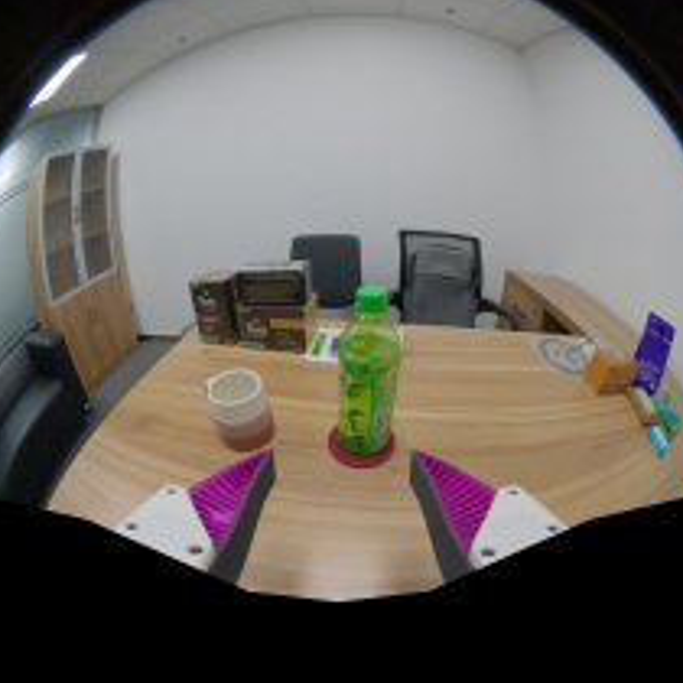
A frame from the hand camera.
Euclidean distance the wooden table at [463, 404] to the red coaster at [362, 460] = 19.2 centimetres.
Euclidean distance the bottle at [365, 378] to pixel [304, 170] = 152.0 centimetres.
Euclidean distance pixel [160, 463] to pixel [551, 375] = 70.0 centimetres.
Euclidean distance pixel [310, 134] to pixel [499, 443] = 166.2 centimetres.
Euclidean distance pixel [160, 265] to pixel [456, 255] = 195.9 centimetres.
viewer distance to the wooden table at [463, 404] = 41.1 centimetres.
